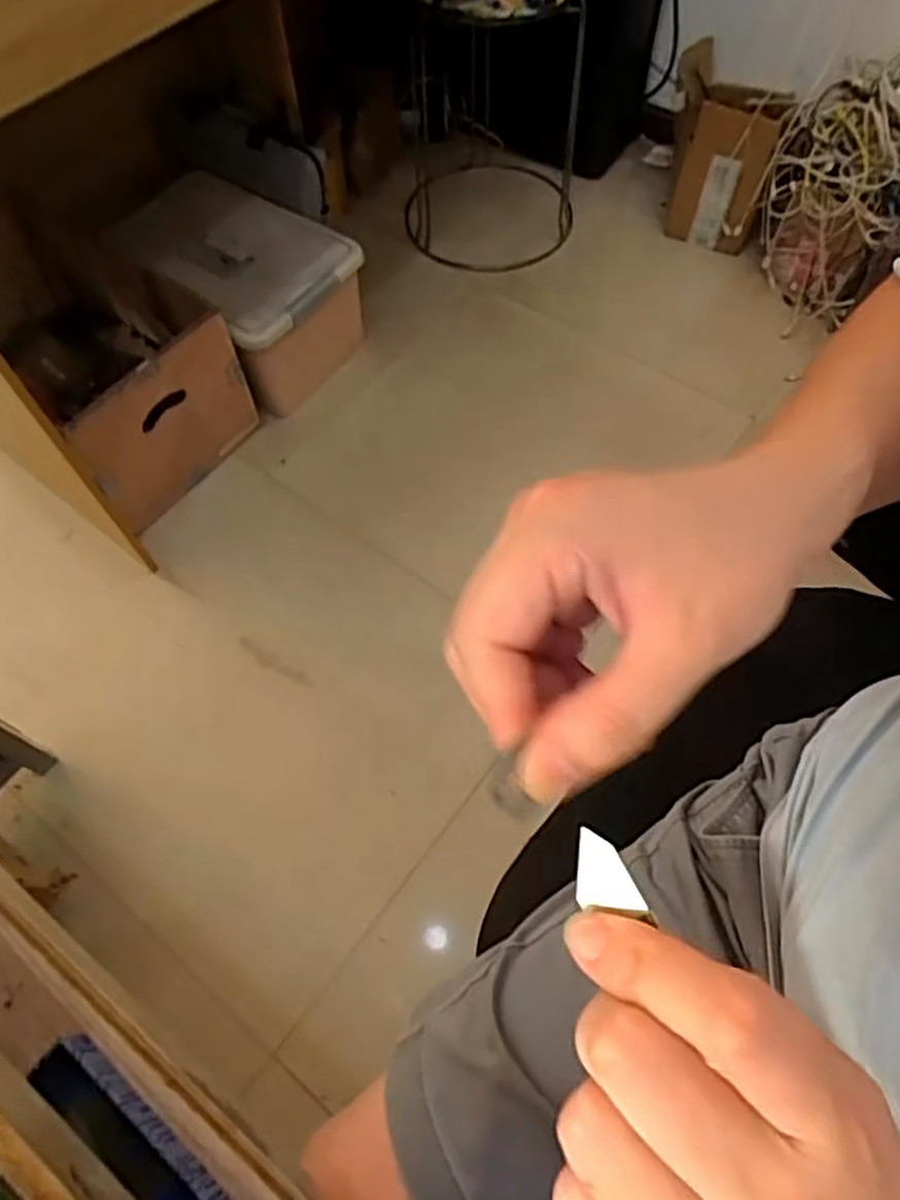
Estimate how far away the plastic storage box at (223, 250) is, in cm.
118.3
